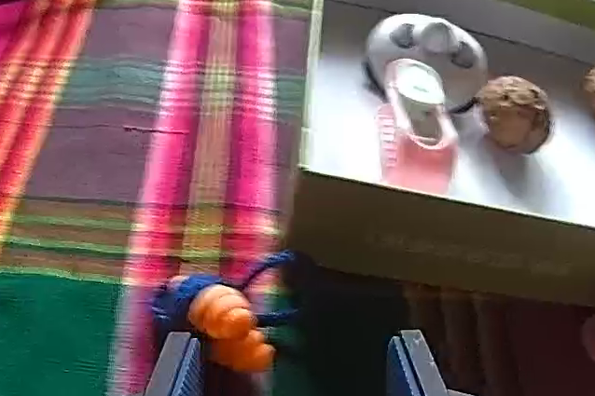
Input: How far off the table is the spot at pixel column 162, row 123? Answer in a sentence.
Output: Relative to the table, the height of the spot at pixel column 162, row 123 is 0.000 m.
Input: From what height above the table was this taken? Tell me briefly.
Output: The lens's height over the table is 0.130 m.
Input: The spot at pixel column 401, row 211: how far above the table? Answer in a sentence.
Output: Relative to the table, the height of the spot at pixel column 401, row 211 is 0.031 m.
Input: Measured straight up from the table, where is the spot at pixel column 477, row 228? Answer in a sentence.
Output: Measured up from the table, the spot at pixel column 477, row 228 is at 0.030 m.
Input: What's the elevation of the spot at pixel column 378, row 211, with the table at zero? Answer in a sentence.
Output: Relative to the table, the height of the spot at pixel column 378, row 211 is 0.030 m.
